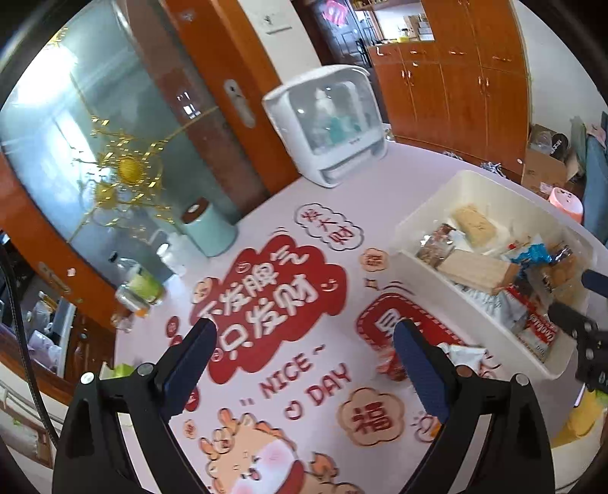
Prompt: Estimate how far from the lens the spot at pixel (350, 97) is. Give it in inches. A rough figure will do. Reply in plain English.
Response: The spot at pixel (350, 97) sits about 18 in away.

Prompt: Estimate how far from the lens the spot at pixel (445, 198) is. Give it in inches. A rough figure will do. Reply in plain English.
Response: The spot at pixel (445, 198) sits about 14 in away.

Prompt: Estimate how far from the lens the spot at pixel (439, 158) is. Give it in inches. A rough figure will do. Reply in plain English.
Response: The spot at pixel (439, 158) sits about 20 in away.

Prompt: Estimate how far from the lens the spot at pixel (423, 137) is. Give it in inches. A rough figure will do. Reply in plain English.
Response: The spot at pixel (423, 137) sits about 67 in away.

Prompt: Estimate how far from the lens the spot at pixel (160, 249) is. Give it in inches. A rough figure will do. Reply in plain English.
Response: The spot at pixel (160, 249) sits about 22 in away.

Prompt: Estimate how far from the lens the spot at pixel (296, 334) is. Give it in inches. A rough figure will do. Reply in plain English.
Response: The spot at pixel (296, 334) sits about 14 in away.

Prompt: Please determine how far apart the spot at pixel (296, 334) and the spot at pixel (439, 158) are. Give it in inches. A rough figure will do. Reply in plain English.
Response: Just about 23 in.

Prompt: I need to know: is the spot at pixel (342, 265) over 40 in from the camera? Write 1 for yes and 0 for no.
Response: 0

